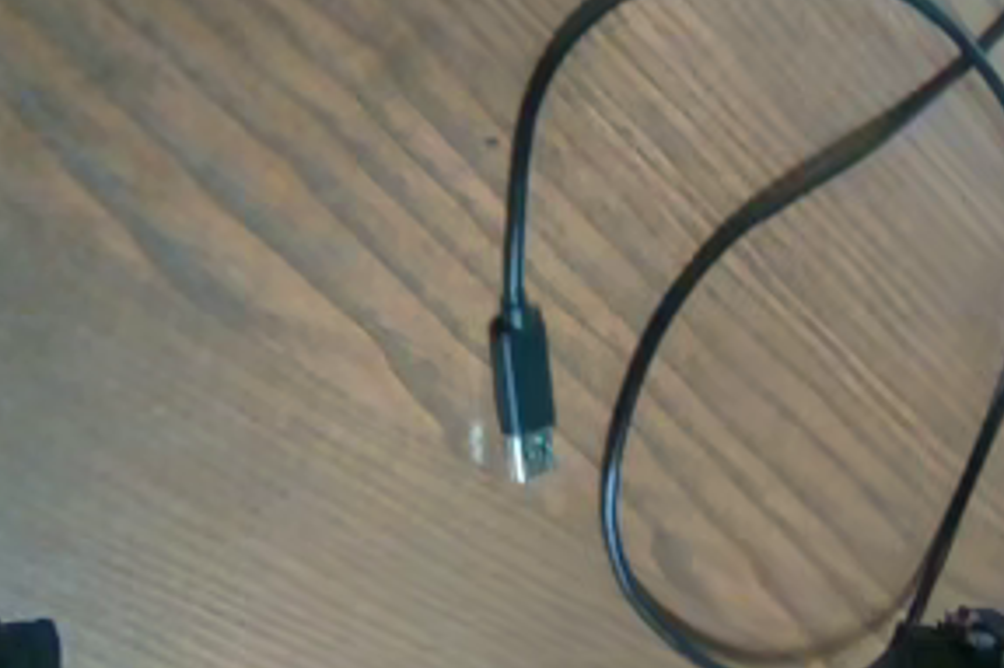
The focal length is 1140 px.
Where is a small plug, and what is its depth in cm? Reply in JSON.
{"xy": [519, 330], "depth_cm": 29.3}
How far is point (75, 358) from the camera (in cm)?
23.8
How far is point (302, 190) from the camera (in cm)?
25.9
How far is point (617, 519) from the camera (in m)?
0.32
